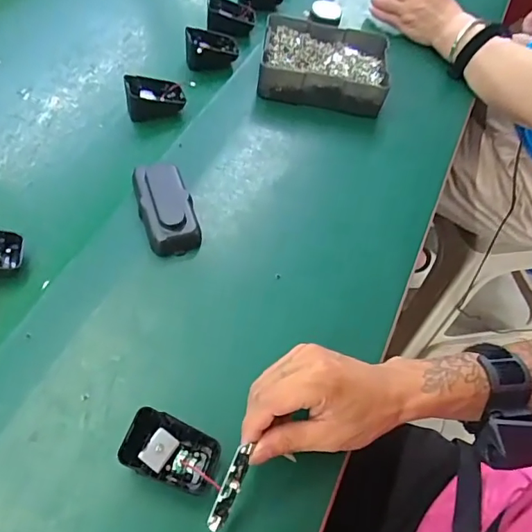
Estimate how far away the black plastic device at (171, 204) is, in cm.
49.2
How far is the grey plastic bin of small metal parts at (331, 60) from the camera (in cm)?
62.6
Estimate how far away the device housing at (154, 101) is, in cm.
57.6
